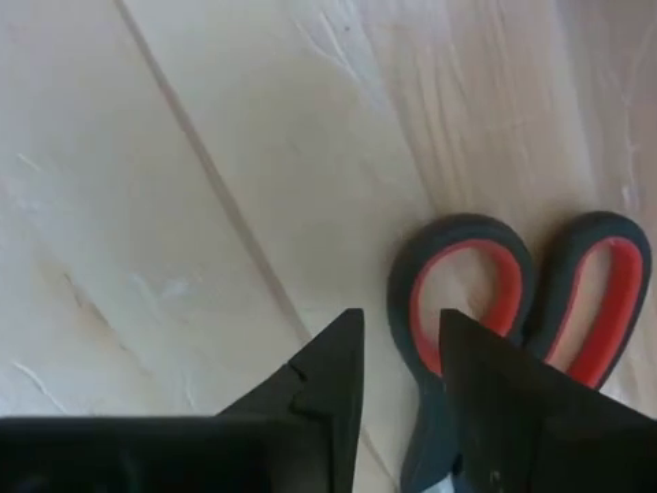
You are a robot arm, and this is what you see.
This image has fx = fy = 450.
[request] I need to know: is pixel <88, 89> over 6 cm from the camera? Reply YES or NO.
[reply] YES
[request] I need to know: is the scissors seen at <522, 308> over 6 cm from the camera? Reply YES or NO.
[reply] YES
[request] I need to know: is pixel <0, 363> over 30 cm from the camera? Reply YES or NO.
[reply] NO
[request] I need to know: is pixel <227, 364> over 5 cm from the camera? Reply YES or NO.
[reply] YES
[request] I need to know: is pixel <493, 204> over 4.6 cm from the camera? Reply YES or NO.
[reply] YES
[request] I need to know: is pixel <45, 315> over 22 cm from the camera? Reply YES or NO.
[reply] NO
